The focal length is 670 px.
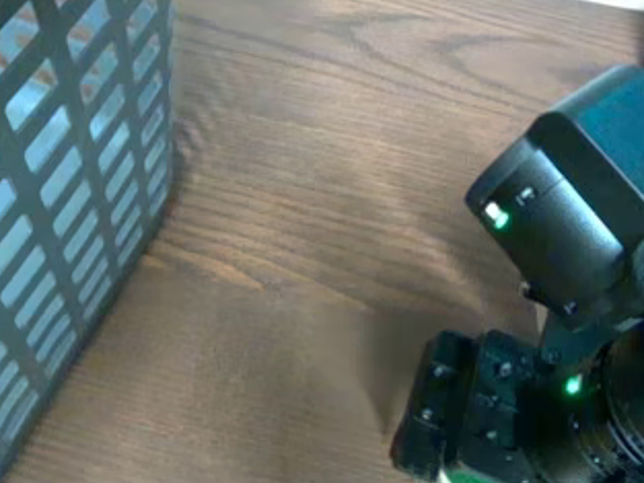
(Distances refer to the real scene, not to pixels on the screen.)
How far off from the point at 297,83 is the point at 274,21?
7.0 centimetres

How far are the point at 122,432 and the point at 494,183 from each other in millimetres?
269

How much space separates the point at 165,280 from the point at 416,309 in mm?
162

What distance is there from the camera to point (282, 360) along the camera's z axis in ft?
1.329

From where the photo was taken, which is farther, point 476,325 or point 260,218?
point 260,218

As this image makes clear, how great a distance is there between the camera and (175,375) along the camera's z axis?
396 mm

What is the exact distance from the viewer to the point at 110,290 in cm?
37.6

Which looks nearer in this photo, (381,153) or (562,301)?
(562,301)

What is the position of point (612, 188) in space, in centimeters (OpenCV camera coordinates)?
(8.0, -1.5, 18.6)

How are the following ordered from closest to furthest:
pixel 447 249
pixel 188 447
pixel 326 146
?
pixel 188 447 → pixel 447 249 → pixel 326 146

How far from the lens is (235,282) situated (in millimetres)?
431

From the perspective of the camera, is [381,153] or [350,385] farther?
[381,153]

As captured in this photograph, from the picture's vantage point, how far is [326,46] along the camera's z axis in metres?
0.551

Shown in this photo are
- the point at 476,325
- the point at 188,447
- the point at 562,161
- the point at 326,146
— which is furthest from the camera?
the point at 326,146

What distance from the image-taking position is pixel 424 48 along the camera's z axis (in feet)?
1.828

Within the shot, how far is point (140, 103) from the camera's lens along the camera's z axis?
312mm

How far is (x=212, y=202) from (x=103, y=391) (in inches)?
5.80

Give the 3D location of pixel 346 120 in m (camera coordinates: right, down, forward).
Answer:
(0.018, -0.090, 0.511)

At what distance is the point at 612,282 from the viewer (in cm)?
19.5

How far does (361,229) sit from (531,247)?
10.04 inches

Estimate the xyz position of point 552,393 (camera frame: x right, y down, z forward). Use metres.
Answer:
(0.087, 0.058, 0.250)

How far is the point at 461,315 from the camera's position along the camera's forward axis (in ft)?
1.411

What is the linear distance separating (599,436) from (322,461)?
189mm
